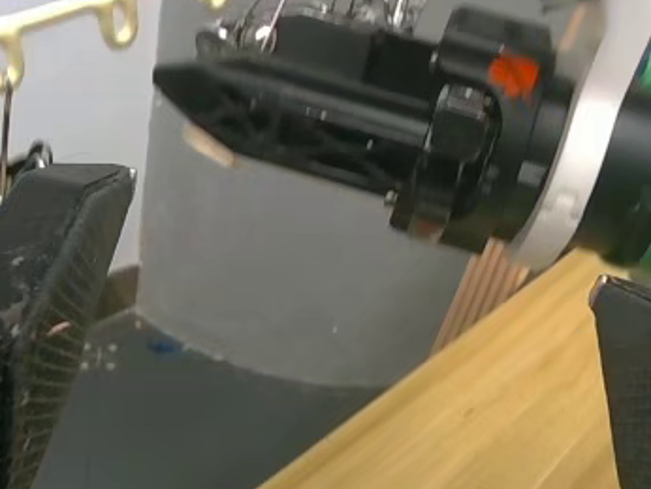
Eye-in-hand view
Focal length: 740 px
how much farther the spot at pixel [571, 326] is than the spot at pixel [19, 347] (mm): 419
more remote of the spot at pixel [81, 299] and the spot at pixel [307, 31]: spot at pixel [307, 31]
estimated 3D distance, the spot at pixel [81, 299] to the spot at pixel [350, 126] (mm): 115
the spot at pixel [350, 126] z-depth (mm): 183
